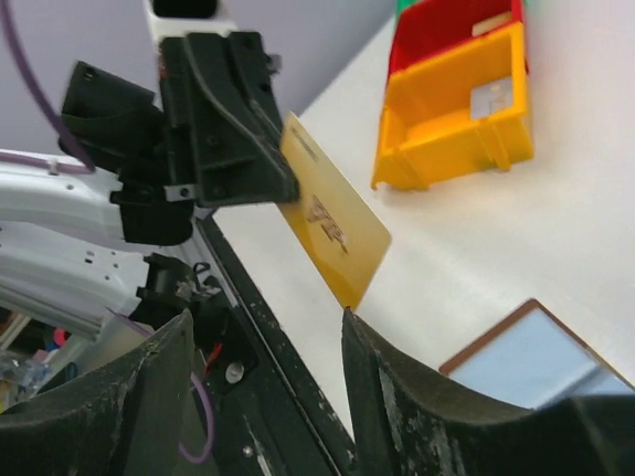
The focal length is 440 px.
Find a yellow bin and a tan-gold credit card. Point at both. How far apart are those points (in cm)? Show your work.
Yellow bin: at (462, 110), depth ≈ 51.8 cm
Tan-gold credit card: at (344, 238), depth ≈ 18.3 cm
Offset across the image ≈ 25.8 cm
Depth offset = 51.8 - 18.3 = 33.5 cm
Straight-line distance = sqrt(offset across the image^2 + depth offset^2) = sqrt(25.8^2 + 33.5^2) = 42.3 cm
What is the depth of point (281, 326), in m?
0.55
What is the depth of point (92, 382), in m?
0.09
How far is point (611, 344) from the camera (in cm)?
32.6
